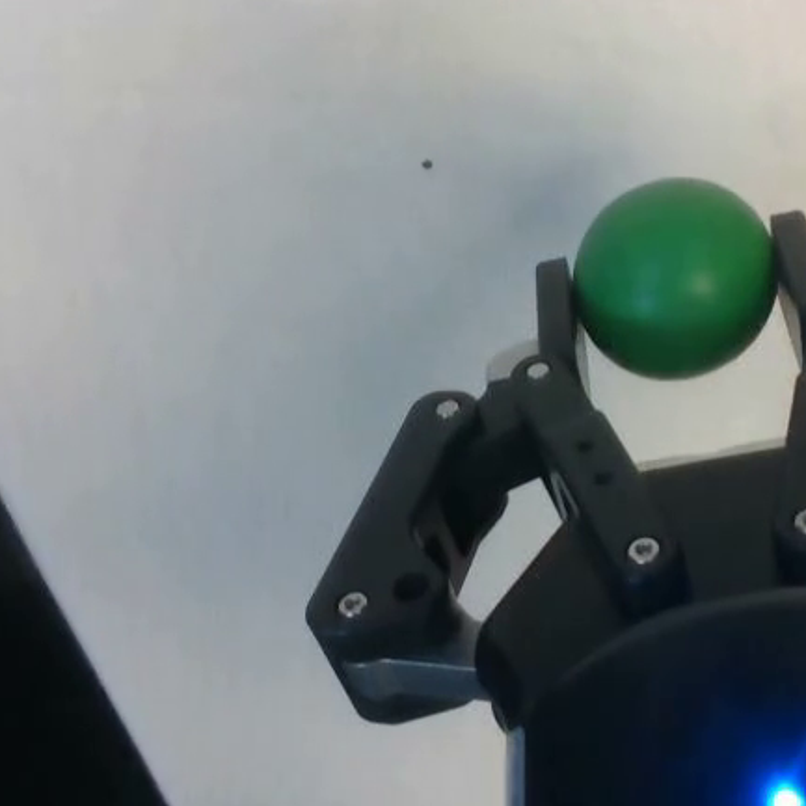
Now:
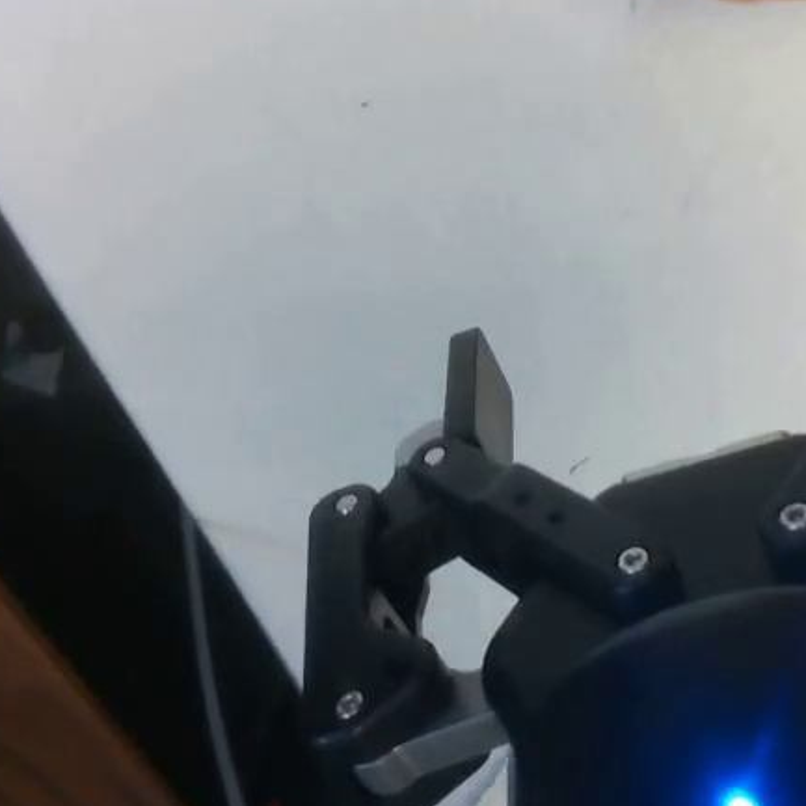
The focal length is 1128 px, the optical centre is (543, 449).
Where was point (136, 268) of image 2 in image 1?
[231, 720]
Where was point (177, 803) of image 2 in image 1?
out of view
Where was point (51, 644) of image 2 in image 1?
out of view
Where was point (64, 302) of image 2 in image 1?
[137, 743]
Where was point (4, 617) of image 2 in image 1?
out of view
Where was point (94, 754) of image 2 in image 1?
out of view
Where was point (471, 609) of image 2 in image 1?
out of view
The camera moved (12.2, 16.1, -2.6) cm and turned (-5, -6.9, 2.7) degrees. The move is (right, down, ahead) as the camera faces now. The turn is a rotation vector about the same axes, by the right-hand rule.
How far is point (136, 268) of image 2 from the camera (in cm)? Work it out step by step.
In image 1: (231, 720)
Lens distortion: small
Corrected for the turn = (231, 720) rotated by (5, 6.9, -2.7) degrees = (387, 623)
Disparity in y = 623 − 268 = 355 px
Pixels from centre = 623 − 449 = 174 px
Depth = (focal length × move down − pixels from centre × move ahead) / disparity = (1128 × 16.1 − 174 × (-2.6)) / 355 = (18160.8 − (-452.4)) / 355 = 18613.2 / 355 = 52.4 cm
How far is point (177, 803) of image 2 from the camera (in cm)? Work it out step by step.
In image 1: out of view, so can't triangulate
Depth by eye ≈ 100.9 cm
